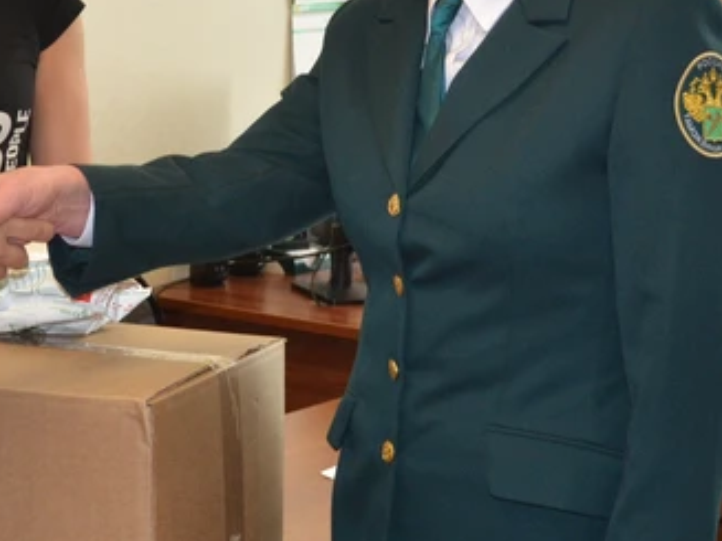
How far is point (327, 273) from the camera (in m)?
3.680
